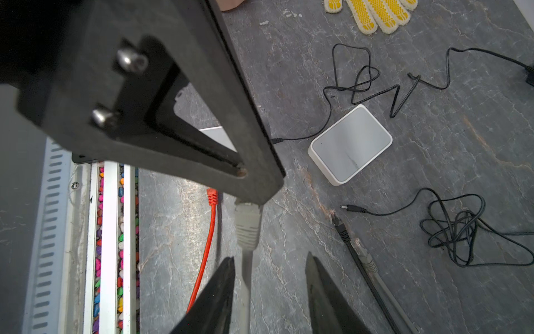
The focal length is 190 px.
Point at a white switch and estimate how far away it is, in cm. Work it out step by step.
Location: (351, 145)
Edge pixels: (320, 169), (378, 120)
Span in the image = √((378 - 320)² + (169 - 120)²) = 76 px
Real span ≈ 10.9 cm
Distance = focal length × real span / span in the image = 190 × 10.9 / 76 = 27.2 cm
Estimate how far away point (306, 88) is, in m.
0.311
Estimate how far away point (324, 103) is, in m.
0.304
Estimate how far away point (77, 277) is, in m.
0.246
